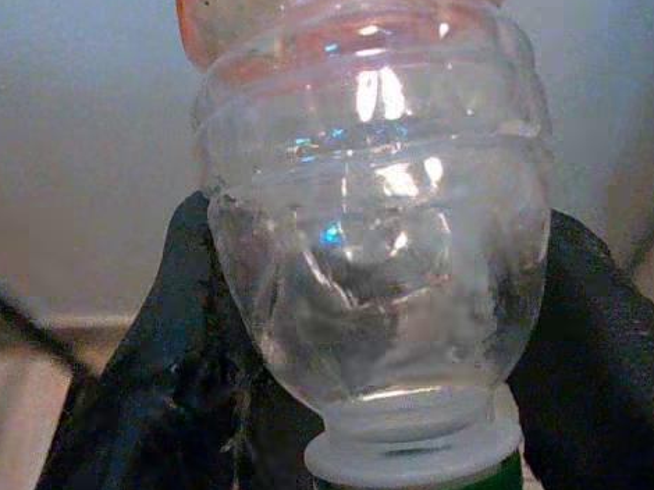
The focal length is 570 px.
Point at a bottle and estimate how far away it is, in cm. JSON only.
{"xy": [355, 316], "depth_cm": 6.6}
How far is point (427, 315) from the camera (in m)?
0.066
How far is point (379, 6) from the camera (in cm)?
7.1
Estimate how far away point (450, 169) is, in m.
0.068
